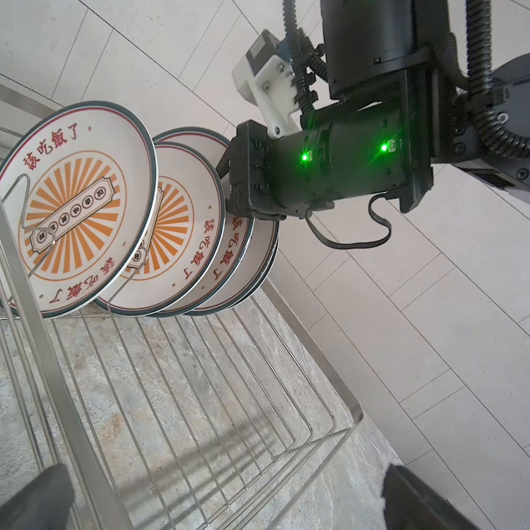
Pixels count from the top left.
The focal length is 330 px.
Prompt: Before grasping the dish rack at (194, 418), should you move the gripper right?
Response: No.

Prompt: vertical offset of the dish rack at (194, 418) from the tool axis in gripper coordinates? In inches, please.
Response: Down by 7.2 in.

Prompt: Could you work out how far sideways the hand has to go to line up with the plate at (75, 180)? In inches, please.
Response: Left by 5.0 in.

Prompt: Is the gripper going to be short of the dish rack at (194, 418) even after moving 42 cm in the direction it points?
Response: No.

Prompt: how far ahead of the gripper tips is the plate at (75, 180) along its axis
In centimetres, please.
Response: 24.0 cm.

